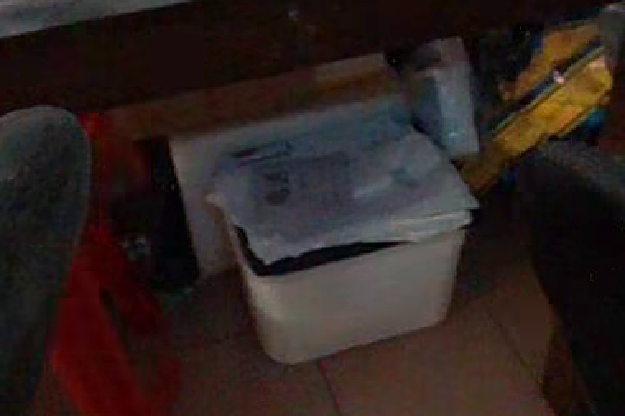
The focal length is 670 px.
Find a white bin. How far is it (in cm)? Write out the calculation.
Position in the image: (357, 301)
Endpoints: (248, 295), (453, 283)
Size in pixels = √((453 − 248)² + (295 − 283)²) = 205 px
Real size ≈ 30.5 cm
Distance = focal length × real size / size in pixels = 670 × 30.5 / 205 = 99.7 cm
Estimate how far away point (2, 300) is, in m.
0.067
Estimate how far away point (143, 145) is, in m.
1.058
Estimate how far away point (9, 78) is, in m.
0.399
